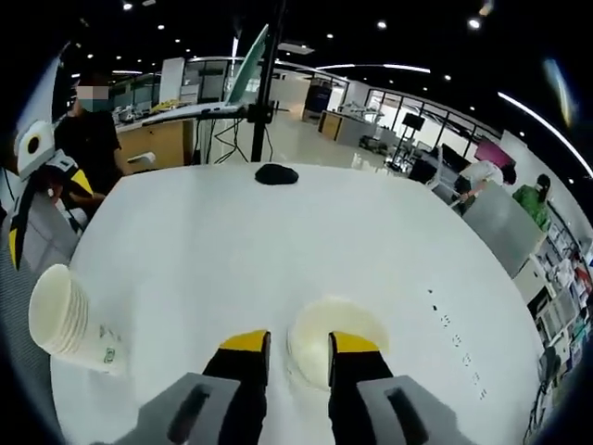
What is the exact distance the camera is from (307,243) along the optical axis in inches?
12.01

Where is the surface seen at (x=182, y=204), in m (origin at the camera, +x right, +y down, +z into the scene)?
(-0.214, -0.066, 0.316)

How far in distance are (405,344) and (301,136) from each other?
4813 mm

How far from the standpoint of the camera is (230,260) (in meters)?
0.249

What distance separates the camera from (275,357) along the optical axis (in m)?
0.170

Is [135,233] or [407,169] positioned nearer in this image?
[135,233]

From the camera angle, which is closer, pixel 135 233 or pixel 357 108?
pixel 135 233

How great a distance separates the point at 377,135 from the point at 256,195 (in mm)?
5221

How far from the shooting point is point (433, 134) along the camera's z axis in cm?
368.0

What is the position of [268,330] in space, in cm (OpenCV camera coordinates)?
(-3.1, 9.6, 19.1)

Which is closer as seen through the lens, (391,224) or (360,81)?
(391,224)

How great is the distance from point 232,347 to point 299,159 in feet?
10.277

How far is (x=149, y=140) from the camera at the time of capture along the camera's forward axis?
1.231m

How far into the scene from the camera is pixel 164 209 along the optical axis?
29.6 centimetres

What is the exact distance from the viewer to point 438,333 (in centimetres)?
21.5

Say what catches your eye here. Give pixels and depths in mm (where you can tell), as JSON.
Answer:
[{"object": "single paper cup", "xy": [312, 342]}, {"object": "white table", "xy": [278, 250], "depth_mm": 280}]

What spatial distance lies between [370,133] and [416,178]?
176.5 cm

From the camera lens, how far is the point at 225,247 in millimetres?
263
